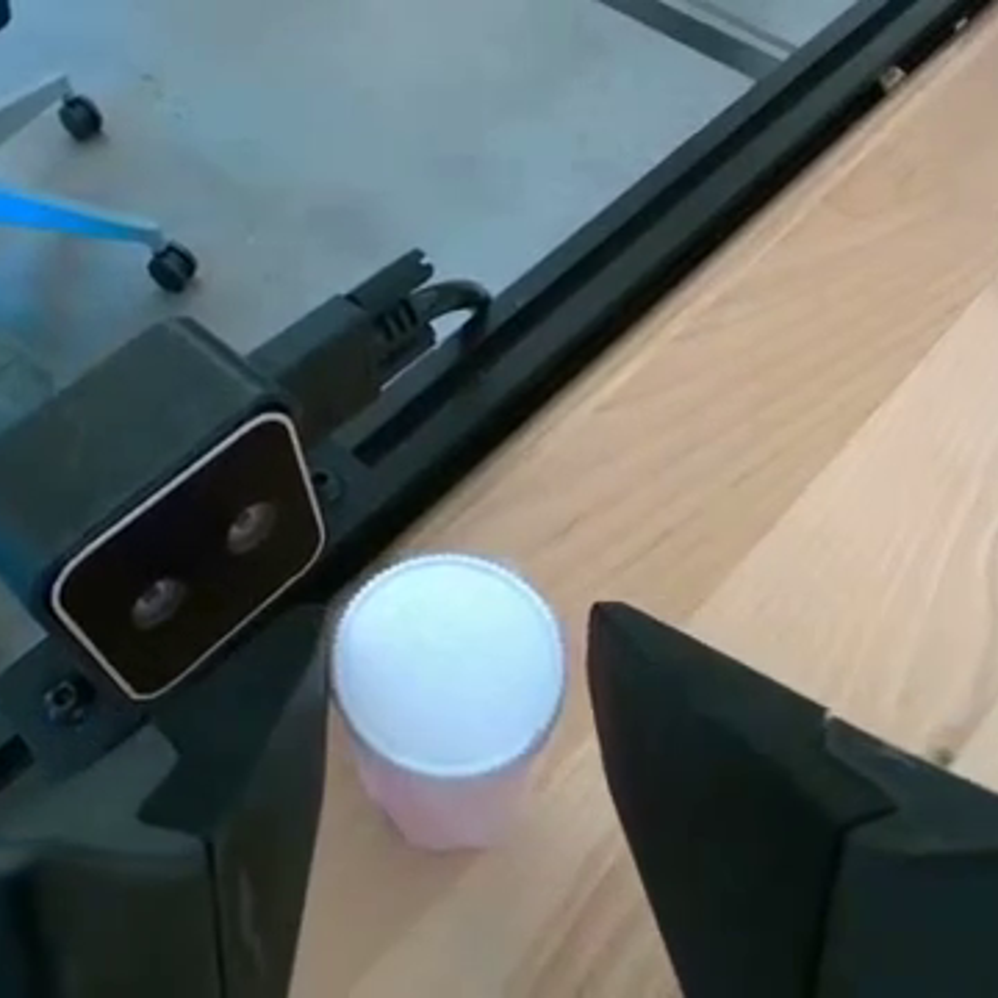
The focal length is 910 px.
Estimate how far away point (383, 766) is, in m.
0.10
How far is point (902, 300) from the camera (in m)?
0.20
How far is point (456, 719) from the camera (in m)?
0.10
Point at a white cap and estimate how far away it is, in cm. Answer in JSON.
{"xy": [444, 641], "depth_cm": 10.3}
